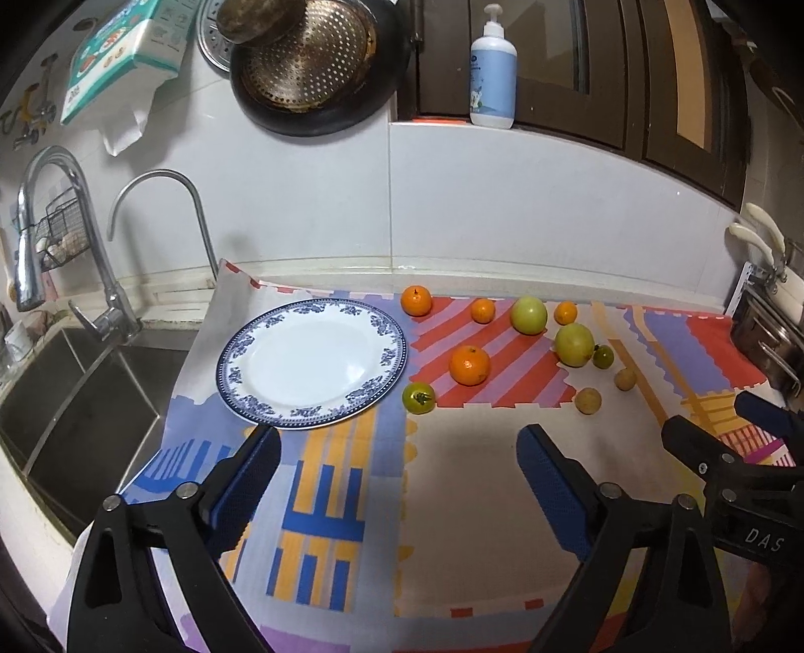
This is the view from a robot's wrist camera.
Question: The big orange at [470, 363] narrower than 70 millimetres? (yes/no)
Answer: yes

Question: Along the horizontal axis of the image, is the plate at [311, 363] left or right of the big orange at [470, 363]?
Answer: left

